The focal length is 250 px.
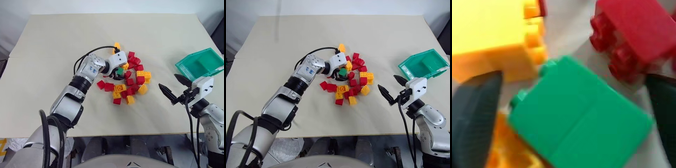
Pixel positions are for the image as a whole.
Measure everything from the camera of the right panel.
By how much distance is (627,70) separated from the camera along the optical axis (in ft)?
0.329

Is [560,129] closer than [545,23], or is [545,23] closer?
[560,129]

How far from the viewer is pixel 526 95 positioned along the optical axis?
0.088 metres

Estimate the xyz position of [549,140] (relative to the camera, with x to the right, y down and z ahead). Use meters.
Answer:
(-0.005, 0.019, 0.083)

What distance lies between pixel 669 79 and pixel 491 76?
0.067 meters

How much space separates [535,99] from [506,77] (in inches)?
1.14

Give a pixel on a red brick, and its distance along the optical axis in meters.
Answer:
(638, 34), 0.091 meters

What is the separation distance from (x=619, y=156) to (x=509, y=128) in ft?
0.134

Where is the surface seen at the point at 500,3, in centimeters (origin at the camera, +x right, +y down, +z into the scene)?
(-2.5, -3.2, 9.2)

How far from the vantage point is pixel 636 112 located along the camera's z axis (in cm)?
8.3

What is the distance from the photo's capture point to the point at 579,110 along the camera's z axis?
85 millimetres

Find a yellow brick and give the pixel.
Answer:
(483, 31)

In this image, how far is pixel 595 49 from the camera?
113 millimetres

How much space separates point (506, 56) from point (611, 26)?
4.4 centimetres

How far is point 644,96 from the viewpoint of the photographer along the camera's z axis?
111 mm

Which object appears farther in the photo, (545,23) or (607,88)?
(545,23)

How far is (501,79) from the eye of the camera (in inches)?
3.85

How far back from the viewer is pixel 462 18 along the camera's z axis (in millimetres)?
92

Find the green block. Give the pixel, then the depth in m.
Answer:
(580,133), 0.083 m
